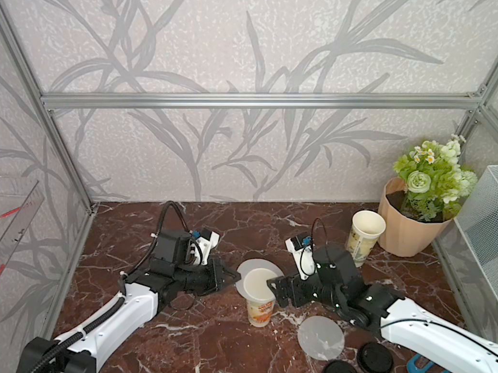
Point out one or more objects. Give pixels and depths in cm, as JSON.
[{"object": "pink flower pot", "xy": [400, 234], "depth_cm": 99.3}, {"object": "green white artificial flowers", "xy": [436, 182], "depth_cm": 87.9}]
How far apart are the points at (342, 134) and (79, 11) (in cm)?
75.3
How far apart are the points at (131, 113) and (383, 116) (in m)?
0.726
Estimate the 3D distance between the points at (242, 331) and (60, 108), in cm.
79.3
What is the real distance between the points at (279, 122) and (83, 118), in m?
0.567
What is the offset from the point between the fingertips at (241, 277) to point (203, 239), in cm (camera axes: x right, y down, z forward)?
-8.5, -9.0, -3.7
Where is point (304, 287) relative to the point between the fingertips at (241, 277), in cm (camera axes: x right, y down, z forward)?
12.7, 0.7, -10.9
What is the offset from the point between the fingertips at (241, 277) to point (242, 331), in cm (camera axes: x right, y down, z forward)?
0.1, 15.6, 11.1
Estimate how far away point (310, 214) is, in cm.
120.8
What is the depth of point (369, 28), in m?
0.848
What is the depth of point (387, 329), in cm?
55.3
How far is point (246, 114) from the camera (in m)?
1.019
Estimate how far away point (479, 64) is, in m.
0.902
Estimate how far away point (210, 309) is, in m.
0.974
